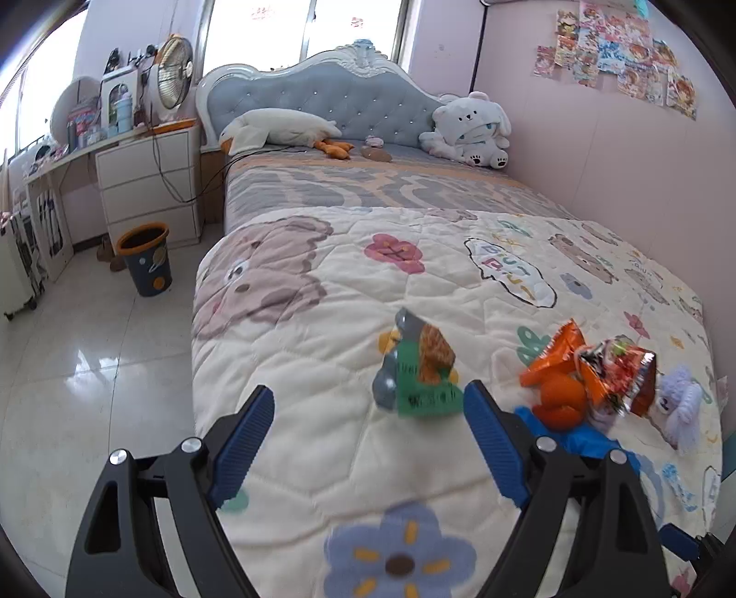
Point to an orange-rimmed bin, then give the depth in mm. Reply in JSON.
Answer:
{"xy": [145, 258], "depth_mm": 897}

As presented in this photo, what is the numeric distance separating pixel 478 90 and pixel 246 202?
2.348 metres

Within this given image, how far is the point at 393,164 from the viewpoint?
1.139 meters

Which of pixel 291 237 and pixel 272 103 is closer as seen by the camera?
pixel 291 237

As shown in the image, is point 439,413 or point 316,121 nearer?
point 439,413

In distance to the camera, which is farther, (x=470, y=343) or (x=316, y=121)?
(x=316, y=121)

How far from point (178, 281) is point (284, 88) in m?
1.247

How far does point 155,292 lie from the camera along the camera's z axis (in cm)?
101.5

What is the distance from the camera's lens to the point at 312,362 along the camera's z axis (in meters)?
0.205

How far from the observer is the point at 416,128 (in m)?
1.701

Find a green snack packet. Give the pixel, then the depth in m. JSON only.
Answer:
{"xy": [421, 373], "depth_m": 0.160}

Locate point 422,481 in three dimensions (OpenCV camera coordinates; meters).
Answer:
(0.031, 0.099, 0.143)

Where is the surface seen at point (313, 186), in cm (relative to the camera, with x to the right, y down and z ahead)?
(-13.7, -31.4, 64.6)

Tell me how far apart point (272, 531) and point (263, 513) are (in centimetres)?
1.3

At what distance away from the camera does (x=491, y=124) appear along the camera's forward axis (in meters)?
1.510

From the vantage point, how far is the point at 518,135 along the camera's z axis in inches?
61.16

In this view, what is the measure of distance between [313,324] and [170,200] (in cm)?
146.4

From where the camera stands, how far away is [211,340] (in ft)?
0.780

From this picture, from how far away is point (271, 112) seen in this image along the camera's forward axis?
1142 mm
